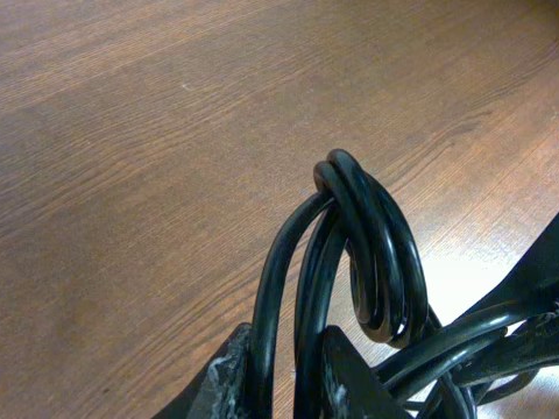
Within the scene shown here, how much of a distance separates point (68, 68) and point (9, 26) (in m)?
0.07

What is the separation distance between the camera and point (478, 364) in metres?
0.13

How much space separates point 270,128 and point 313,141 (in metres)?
0.05

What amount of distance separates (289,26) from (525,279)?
0.43 m

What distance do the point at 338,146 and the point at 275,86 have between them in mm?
98

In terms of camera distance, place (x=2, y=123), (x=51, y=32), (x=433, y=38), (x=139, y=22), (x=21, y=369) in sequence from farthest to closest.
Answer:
1. (x=433, y=38)
2. (x=139, y=22)
3. (x=51, y=32)
4. (x=2, y=123)
5. (x=21, y=369)

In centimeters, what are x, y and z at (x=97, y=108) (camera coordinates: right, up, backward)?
(-17.4, 9.7, -36.9)

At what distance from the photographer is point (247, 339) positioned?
0.09m

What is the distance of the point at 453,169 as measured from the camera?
1.486 ft

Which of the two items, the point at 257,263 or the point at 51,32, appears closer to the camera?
the point at 257,263

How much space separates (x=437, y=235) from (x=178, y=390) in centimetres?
30.2

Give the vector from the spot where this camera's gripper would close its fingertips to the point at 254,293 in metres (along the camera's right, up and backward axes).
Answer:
(-0.025, -0.042, -0.248)

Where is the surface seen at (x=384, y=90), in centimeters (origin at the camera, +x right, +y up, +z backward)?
(13.3, 15.0, -47.0)

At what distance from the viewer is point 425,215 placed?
0.42m

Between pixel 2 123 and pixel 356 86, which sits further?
pixel 356 86

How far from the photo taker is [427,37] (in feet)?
1.73

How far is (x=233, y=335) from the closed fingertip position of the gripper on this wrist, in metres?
0.02

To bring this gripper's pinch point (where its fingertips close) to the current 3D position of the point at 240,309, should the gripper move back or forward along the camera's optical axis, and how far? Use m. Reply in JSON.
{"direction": "forward", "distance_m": 0.240}

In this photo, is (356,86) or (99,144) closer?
(99,144)

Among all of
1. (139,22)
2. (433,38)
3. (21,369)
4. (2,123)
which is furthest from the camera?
(433,38)

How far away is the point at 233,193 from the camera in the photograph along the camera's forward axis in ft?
1.22

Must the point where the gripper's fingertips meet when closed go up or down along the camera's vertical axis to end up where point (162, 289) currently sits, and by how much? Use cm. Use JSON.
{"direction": "down", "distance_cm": 3.4}

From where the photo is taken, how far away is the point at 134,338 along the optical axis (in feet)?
1.01

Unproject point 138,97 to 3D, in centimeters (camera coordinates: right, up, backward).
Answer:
(-14.1, 11.2, -38.3)

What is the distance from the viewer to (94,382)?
291 mm

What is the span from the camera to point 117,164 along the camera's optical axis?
13.94 inches

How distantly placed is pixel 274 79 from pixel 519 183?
13.36 inches
